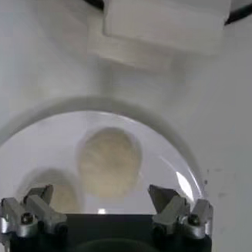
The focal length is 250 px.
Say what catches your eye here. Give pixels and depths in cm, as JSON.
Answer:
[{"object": "bun", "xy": [109, 161], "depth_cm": 32.9}]

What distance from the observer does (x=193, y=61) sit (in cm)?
38.5

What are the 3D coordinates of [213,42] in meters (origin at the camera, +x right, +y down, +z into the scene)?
(0.055, -0.054, 0.173)

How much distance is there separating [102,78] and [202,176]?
7.74 inches

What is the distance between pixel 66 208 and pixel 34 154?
0.256ft

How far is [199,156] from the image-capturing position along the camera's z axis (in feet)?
1.231

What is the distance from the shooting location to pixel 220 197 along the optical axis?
1.243 ft

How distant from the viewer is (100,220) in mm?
156

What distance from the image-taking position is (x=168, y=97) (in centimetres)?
37.0

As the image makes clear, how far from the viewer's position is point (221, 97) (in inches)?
15.43

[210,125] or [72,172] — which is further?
[210,125]

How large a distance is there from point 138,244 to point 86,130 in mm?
197

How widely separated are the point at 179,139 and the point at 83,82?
0.156 metres

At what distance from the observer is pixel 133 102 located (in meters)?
0.357

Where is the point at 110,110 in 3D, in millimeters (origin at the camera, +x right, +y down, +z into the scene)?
(-22, -22, 347)

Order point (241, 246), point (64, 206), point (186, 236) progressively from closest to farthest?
point (186, 236)
point (64, 206)
point (241, 246)

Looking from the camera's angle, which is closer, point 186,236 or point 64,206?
point 186,236

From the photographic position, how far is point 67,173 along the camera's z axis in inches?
12.48
